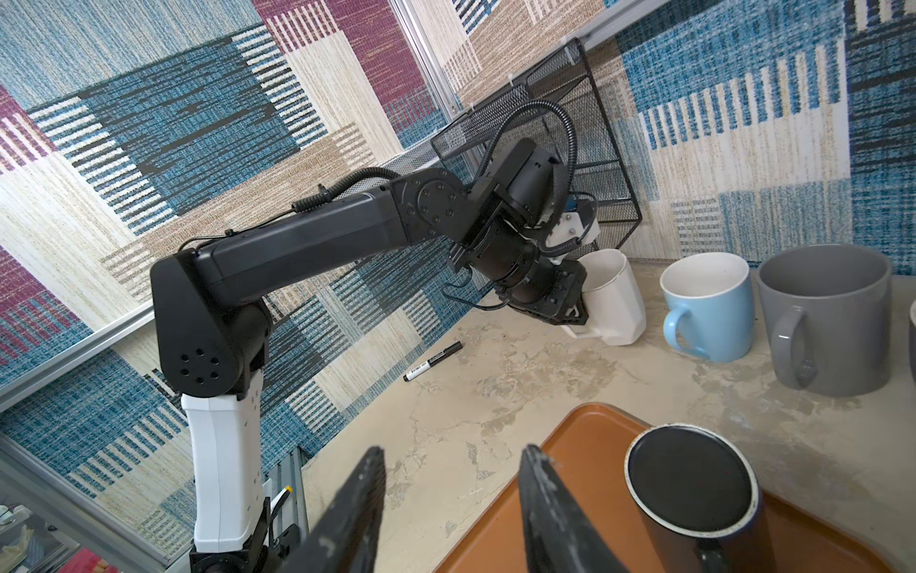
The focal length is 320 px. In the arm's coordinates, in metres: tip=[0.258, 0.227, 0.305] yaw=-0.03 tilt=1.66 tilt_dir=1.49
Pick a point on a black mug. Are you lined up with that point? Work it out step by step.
Black mug: pixel (693, 491)
Spot straight below the gripper: below the image
Error right in the image ≈ 0.090 m
Error up in the image ≈ 0.087 m
Image right, in the arm's axes = (cos(yaw), sin(yaw)) = (cos(-0.03), sin(-0.03)) = (1.000, -0.030)
Image up, in the arm's axes = (-sin(yaw), cos(yaw)) = (0.030, 1.000)
Move = error right × image right + error up × image up = 0.090 × (1.000, -0.030) + 0.087 × (0.030, 1.000) = (0.093, 0.084) m
Target = tip + move = (0.258, 0.227) + (0.093, 0.084) = (0.351, 0.311) m
Length of the move = √(0.093² + 0.084²) = 0.125 m
Lined up (within 0.02 m)? 0.125 ≥ 0.02, so no
